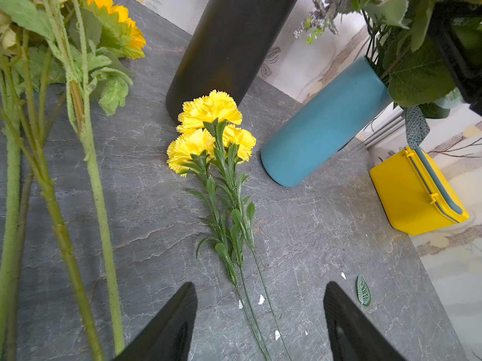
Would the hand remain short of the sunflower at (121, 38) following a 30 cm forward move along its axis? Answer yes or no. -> No.
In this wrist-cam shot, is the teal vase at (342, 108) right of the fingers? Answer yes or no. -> Yes.
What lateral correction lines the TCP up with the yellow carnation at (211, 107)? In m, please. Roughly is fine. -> 0.05 m left, roughly.
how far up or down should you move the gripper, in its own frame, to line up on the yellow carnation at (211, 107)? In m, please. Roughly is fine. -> It's 0.05 m up in the gripper's frame.
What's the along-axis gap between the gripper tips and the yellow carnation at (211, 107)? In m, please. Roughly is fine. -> About 0.17 m.
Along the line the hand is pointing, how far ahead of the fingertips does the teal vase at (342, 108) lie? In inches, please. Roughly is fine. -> I'd say 8 in.
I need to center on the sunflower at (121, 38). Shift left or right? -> It's left for the sunflower at (121, 38).
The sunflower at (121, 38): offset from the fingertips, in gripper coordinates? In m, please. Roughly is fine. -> Move 0.18 m left, 0.12 m up and 0.25 m forward.
